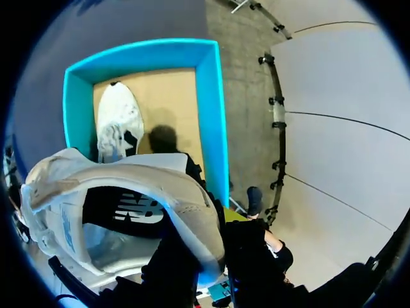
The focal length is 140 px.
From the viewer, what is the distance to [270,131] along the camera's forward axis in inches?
58.31

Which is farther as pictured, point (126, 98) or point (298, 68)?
point (298, 68)

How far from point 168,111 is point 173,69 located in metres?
0.116

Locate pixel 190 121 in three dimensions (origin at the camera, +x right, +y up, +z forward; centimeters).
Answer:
(-6.1, 9.7, 34.2)

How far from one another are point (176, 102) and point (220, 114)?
0.149 metres

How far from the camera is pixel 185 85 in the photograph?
1.013ft

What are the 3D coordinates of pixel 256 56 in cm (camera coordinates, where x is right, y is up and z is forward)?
(49.0, 115.0, 115.2)

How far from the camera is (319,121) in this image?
3.202 ft

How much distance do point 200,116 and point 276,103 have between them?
1434 millimetres

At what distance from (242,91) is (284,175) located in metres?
1.238

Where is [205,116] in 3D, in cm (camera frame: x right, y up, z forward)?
(-2.0, 9.6, 29.9)

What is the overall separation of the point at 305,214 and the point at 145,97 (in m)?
1.983

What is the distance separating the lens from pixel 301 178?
1.407m

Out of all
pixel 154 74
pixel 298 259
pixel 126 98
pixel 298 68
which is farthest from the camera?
pixel 298 259

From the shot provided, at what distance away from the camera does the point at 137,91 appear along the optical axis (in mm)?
266

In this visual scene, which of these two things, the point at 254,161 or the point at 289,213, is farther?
the point at 289,213

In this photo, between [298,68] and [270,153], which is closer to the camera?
[298,68]

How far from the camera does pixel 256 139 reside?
4.675 feet

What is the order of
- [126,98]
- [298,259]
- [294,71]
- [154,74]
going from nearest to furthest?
[126,98] < [154,74] < [294,71] < [298,259]

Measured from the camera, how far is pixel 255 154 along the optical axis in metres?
1.474

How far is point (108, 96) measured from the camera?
0.637 feet

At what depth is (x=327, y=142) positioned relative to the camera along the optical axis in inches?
37.69

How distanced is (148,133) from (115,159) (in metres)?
0.120
